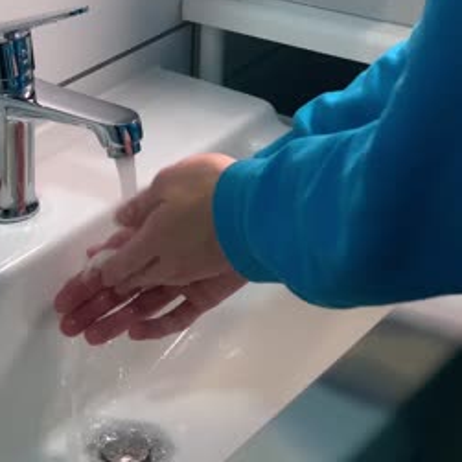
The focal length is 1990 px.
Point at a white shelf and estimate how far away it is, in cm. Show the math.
Location: (293, 24)
Edge pixels: (184, 2), (407, 37)
Span in pixels = √((407 - 184)² + (37 - 2)²) = 226 px
True span ≈ 17.9 cm
Depth = focal length × true span / span in pixels = 1990 × 17.9 / 226 = 157.6 cm
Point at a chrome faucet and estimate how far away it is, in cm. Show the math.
Location: (21, 113)
Edge pixels: (26, 19), (30, 216)
Span in pixels = √((30 - 26)² + (216 - 19)²) = 197 px
True span ≈ 13.4 cm
Depth = focal length × true span / span in pixels = 1990 × 13.4 / 197 = 135.4 cm
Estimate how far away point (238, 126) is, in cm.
156.1
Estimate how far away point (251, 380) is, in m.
1.479
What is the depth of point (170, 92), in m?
1.615
